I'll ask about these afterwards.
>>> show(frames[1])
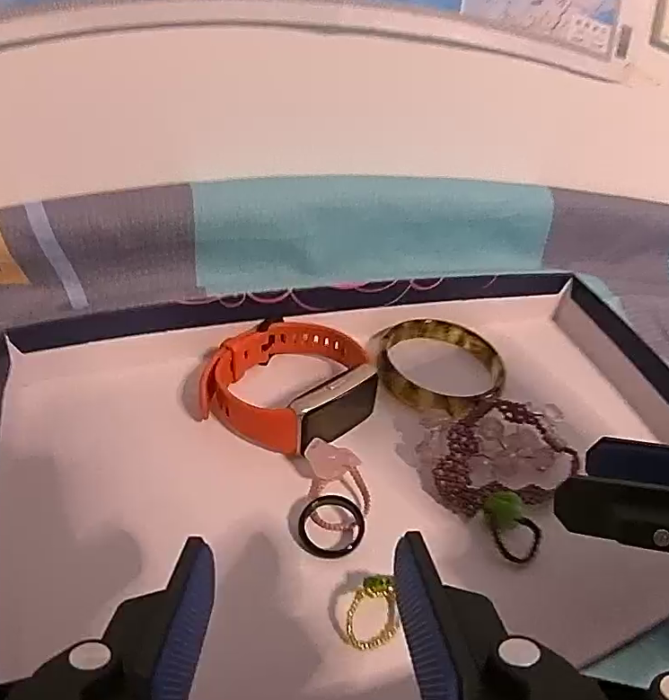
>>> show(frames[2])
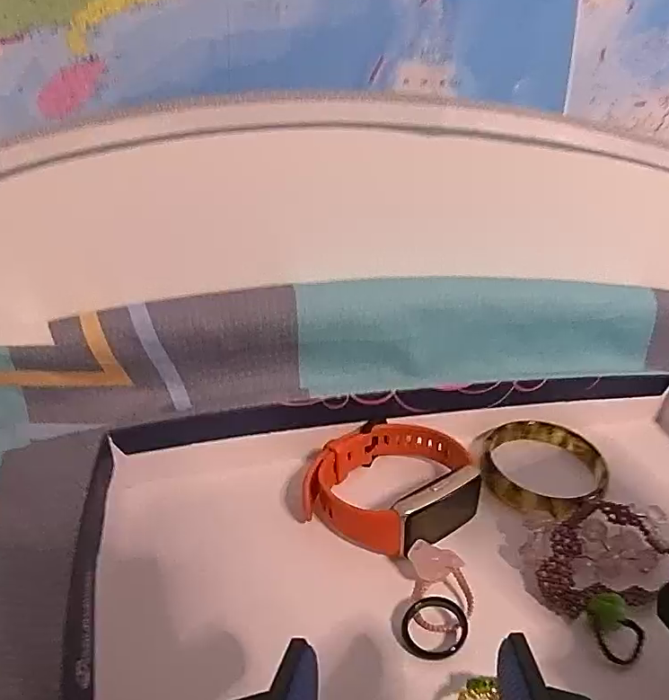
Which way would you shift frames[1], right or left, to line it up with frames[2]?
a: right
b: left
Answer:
a
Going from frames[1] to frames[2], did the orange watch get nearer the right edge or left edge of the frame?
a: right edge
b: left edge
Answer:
a
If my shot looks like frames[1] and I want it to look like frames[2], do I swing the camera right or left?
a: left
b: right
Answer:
a
